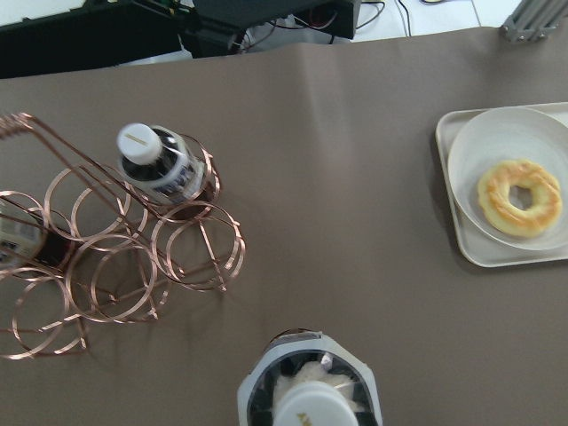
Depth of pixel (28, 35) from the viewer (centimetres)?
58.3 centimeters.

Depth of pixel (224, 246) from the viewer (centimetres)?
52.7 centimeters.

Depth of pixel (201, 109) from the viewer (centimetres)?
58.2 centimeters.

